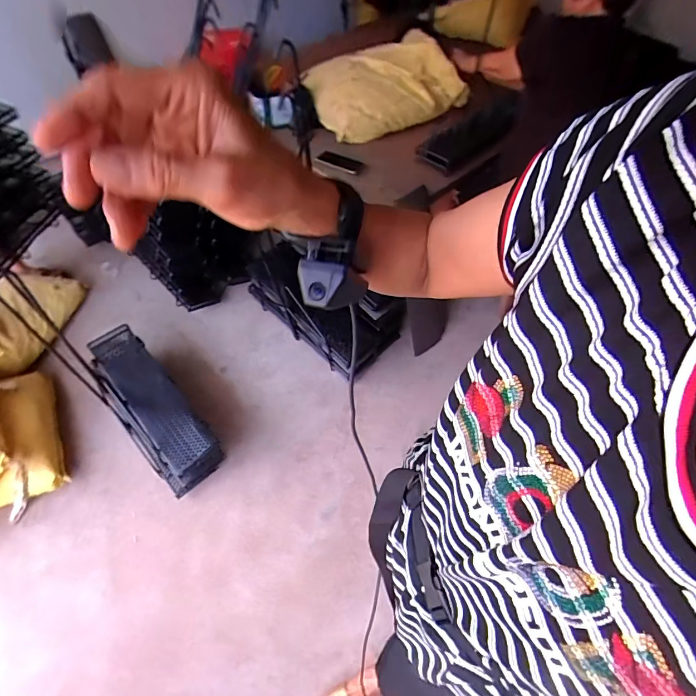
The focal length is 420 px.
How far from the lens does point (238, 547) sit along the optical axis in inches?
46.20

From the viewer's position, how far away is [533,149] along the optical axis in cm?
170.0

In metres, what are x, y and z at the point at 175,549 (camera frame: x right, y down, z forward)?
(-0.478, 0.560, 1.171)

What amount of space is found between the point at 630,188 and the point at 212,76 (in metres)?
1.410

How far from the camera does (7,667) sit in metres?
1.034

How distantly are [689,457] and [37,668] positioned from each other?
57.17 inches

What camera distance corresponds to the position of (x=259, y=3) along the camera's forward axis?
112.9 centimetres

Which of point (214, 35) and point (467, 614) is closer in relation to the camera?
point (467, 614)

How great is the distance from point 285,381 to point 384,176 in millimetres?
761

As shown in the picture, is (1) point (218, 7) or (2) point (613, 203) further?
(1) point (218, 7)

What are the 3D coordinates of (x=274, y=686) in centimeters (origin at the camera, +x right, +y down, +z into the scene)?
(-18.0, 83.3, 103.9)

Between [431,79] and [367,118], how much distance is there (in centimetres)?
26.7

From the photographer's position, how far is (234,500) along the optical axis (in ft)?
4.095

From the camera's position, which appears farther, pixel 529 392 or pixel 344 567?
pixel 344 567

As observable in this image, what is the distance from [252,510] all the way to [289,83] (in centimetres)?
139.3

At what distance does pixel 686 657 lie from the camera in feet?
0.578

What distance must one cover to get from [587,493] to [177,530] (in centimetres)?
125.1

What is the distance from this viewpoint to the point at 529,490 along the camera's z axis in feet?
0.773

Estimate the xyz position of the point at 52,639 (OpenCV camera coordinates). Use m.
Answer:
(-0.748, 0.738, 1.067)

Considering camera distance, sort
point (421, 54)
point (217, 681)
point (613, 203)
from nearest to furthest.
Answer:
point (613, 203) < point (217, 681) < point (421, 54)

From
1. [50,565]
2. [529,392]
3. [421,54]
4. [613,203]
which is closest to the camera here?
[613,203]

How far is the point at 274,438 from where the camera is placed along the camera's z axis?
4.501 ft

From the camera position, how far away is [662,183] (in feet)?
0.609
